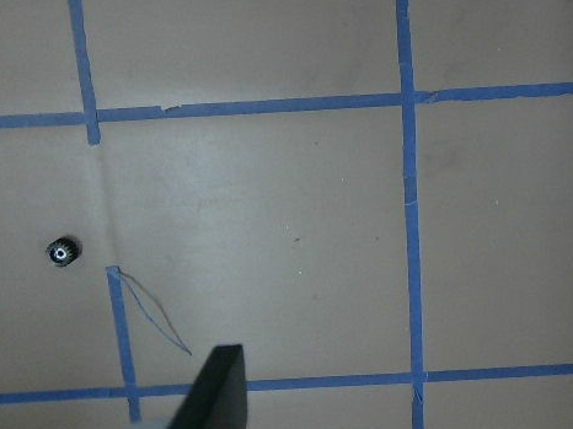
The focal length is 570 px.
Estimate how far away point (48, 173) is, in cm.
45.2
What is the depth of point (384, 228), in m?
0.46
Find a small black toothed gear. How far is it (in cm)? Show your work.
Location: (63, 252)
Edge pixels: (49, 258), (77, 244)
Apparent size = √((77 - 49)² + (258 - 244)²) = 31 px
Real size ≈ 2.4 cm
Depth = focal length × real size / apparent size = 570 × 2.4 / 31 = 44.1 cm
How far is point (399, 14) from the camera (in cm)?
43.0
